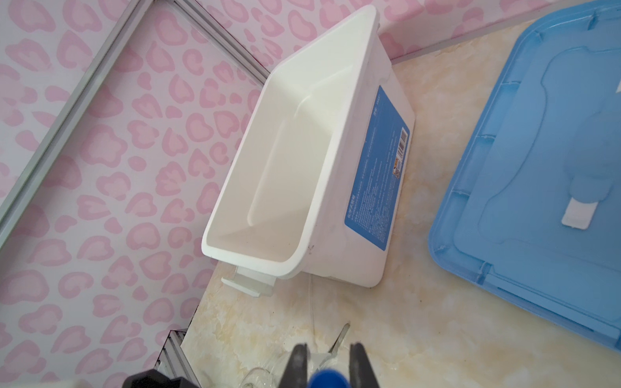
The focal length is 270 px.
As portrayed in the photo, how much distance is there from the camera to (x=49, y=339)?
600 millimetres

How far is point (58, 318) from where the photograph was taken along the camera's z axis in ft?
1.990

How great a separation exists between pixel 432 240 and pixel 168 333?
0.751 meters

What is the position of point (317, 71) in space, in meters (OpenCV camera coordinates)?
(0.014, -0.188, 0.449)

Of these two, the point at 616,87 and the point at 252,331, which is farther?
the point at 252,331

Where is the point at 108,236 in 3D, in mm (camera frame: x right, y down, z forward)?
(-473, 96, 652)

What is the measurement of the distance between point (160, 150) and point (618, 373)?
838mm

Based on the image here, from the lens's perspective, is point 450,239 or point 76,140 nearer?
point 450,239

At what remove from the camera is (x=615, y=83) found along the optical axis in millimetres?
256

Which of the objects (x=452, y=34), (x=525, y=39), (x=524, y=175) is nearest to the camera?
(x=524, y=175)

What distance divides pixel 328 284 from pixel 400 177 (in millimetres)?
192

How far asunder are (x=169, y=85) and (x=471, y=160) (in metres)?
0.706

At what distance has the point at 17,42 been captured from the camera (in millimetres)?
552

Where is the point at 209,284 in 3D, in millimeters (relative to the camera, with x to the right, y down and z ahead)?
(-257, 222, 693)

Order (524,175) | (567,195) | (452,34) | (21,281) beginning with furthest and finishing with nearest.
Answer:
(21,281) → (452,34) → (524,175) → (567,195)

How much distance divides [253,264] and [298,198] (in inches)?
9.39

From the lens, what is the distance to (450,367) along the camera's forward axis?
0.257 metres

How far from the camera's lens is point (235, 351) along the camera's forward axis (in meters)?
0.510

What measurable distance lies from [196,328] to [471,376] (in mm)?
613

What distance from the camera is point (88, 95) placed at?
0.590m

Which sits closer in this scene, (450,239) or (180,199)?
(450,239)

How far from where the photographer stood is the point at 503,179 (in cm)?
29.2

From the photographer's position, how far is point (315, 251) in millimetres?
244
